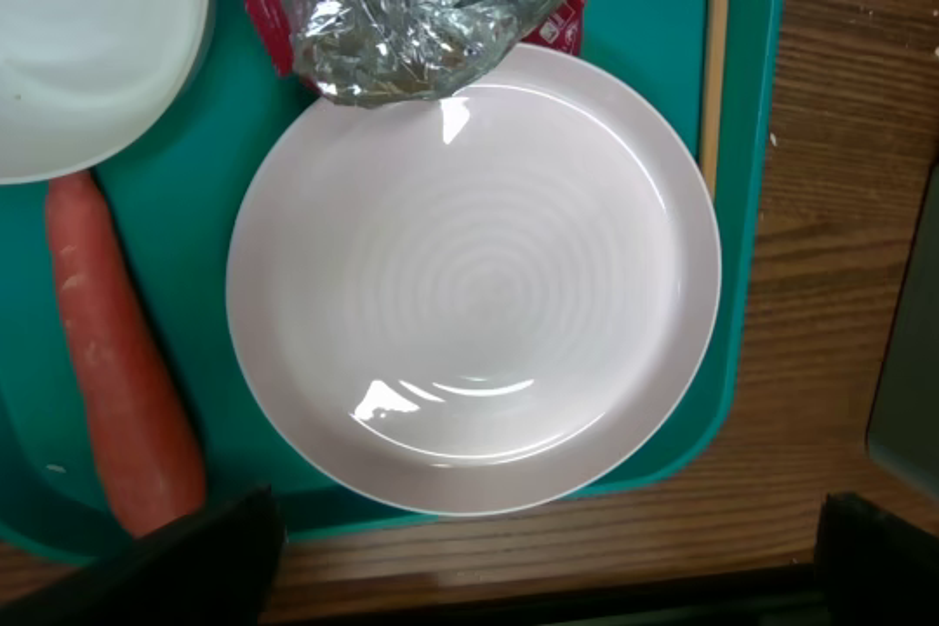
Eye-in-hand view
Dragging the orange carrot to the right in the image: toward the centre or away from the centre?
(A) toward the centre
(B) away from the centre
A
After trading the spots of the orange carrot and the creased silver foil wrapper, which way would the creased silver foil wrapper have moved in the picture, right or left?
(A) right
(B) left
B
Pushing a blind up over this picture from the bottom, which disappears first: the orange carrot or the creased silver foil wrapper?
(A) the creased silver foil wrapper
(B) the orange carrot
B
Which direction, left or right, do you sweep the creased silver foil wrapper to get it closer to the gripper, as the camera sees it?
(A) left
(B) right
B
